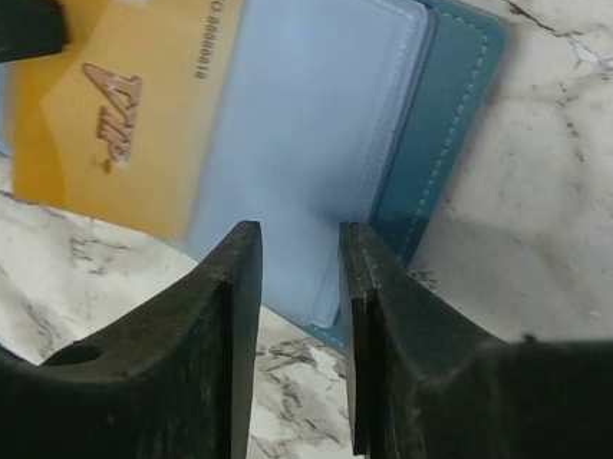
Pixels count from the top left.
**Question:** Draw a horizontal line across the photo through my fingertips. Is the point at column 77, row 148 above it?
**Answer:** Yes

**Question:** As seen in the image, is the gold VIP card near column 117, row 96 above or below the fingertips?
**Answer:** Above

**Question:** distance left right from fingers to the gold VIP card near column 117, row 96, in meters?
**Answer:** Left: 0.052 m

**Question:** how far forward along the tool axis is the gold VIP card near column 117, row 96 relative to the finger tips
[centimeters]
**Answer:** ~4.2 cm

